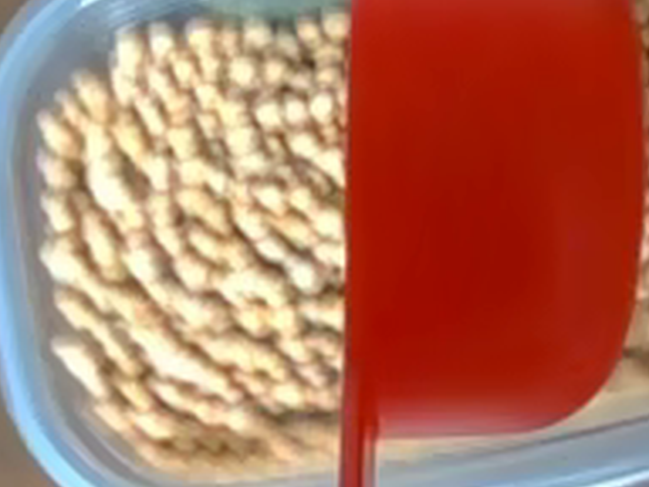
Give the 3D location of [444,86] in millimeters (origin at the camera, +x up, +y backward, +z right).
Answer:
(14, -102, 11)

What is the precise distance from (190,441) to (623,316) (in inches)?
4.93

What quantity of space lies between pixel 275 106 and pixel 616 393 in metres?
0.090

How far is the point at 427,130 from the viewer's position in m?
0.101

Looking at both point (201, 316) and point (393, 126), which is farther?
point (201, 316)

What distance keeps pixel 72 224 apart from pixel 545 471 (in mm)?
104

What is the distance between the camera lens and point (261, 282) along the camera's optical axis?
0.727 feet

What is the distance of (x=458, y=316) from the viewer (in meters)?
0.103

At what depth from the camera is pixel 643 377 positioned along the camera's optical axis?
207mm

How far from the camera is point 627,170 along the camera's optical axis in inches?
4.07

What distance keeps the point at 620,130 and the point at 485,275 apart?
0.75 inches

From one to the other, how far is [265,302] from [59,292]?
0.134 feet

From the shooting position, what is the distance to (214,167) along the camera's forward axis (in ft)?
0.741

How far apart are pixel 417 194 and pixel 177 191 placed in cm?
13.0

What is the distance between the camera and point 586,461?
0.191m

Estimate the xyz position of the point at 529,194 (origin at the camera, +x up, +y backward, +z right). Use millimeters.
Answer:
(4, -101, 19)

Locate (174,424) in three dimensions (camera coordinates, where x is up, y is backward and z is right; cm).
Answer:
(-3.6, -21.6, -2.9)

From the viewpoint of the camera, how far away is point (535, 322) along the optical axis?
0.342ft

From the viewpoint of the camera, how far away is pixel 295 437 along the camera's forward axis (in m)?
0.217
